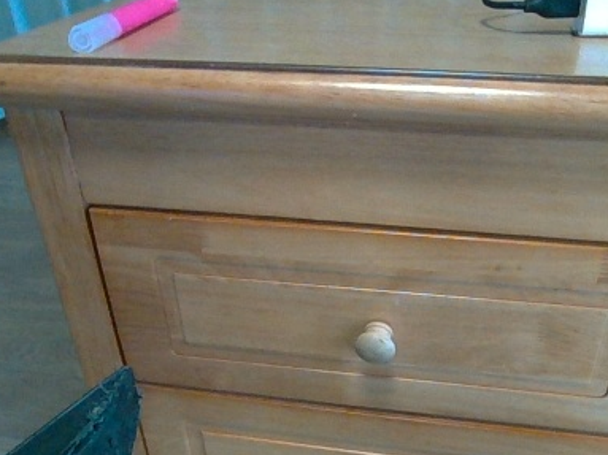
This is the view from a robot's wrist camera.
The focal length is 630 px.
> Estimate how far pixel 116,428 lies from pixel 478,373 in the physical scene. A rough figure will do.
346 mm
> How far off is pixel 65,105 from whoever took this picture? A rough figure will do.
351 mm
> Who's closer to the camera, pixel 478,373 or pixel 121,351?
Pixel 478,373
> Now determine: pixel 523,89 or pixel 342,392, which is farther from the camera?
Pixel 342,392
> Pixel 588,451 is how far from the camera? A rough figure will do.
416 mm
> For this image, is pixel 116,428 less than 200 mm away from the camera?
Yes
